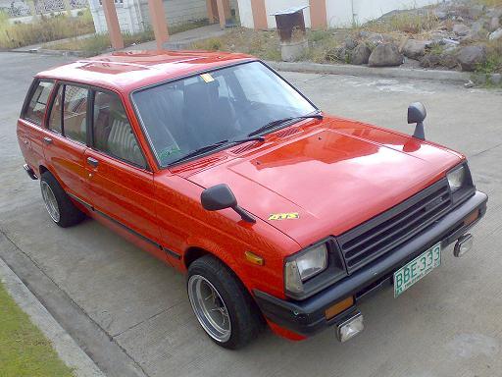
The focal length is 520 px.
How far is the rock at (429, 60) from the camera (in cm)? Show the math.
Endpoints: (419, 61), (439, 61)
Real span ≈ 35.0 cm
Span in the image = 439 - 419 = 20 px
Depth = focal length × real span / span in the image = 520 × 35.0 / 20 = 910.0 cm
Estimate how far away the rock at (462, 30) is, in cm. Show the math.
Endpoints: (452, 30), (470, 30)
Real span ≈ 34.0 cm
Span in the image = 470 - 452 = 18 px
Depth = focal length × real span / span in the image = 520 × 34.0 / 18 = 982.2 cm
